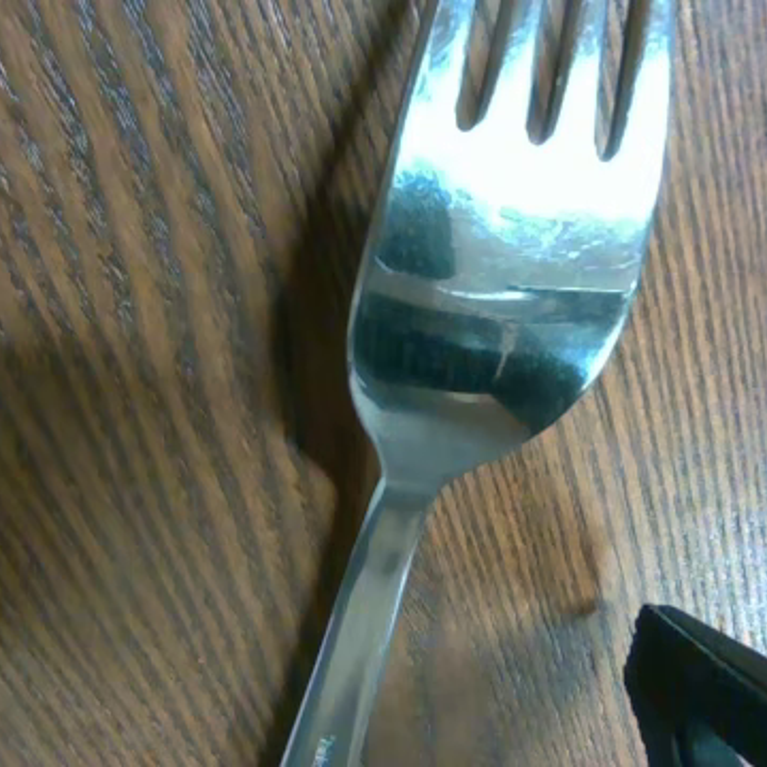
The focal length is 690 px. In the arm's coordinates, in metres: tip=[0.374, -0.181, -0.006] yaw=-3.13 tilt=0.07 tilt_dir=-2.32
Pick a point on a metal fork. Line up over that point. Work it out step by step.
Metal fork: at (506, 237)
Spot straight below the gripper: (291, 615)
Error right in the image ≈ 0.019 m
Error up in the image ≈ 0.056 m
Image right, in the arm's axes = (cos(yaw), sin(yaw)) = (cos(-3.13), sin(-3.13)) = (-1.000, -0.012)
Image up, in the arm's axes = (-sin(yaw), cos(yaw)) = (0.012, -1.000)
Move = error right × image right + error up × image up = 0.019 × (-1.000, -0.012) + 0.056 × (0.012, -1.000) = (-0.018, -0.056) m
New position = tip + move = (0.374, -0.181) + (-0.018, -0.056) = (0.356, -0.237) m
Length of the move = √((-0.018)² + (-0.056)²) = 0.059 m
Lined up before moving (within 0.02 m)? 0.059 ≥ 0.02, so no
